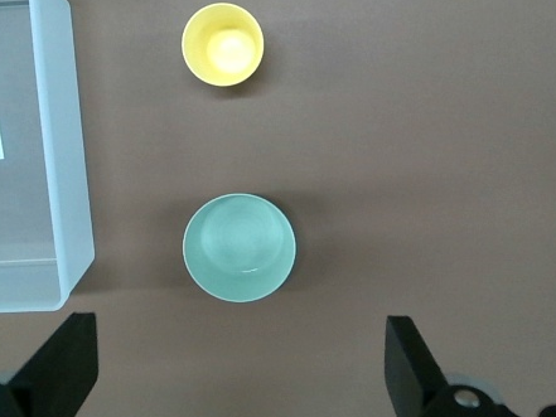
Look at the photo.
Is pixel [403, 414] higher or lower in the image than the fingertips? In the image, pixel [403, 414] appears lower than the fingertips.
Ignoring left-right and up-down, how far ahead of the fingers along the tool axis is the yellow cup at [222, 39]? About 38.9 centimeters along the axis.
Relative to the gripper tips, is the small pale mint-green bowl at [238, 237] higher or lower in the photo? The small pale mint-green bowl at [238, 237] is higher in the photo.
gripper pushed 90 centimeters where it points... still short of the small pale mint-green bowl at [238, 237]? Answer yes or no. No.
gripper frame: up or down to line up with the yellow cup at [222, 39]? In the tool frame, pointing straight at the yellow cup at [222, 39] requires the gripper to move up.
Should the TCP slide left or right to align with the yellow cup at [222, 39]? Left, that's it.
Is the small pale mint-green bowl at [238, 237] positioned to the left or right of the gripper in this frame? The small pale mint-green bowl at [238, 237]? left.
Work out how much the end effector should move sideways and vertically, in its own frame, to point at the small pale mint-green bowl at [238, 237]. It's 3.2 centimeters left and 8.6 centimeters down in the gripper's frame.
